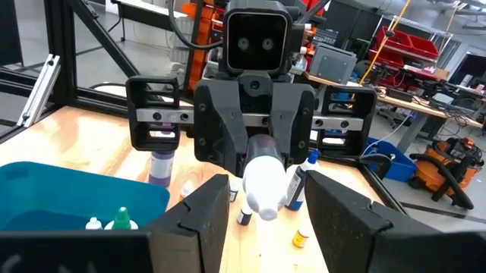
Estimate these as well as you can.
what sideways move puts the gripper in line with the tiny bottle near (296,194) in centimetres? Reply in plain English. Probably 7.6 centimetres to the right.
I need the approach-axis distance from the fingertips to the tiny bottle near (296,194). (in centimetres) Reply in plain English. The tiny bottle near (296,194): 26.3 centimetres.
What offset, measured in the gripper's frame, separates the fingertips from the white cap near (263,174) in centimetres? Reply in plain English. 0.3 centimetres to the left, 1.0 centimetres up and 1.3 centimetres back in the hand's frame.
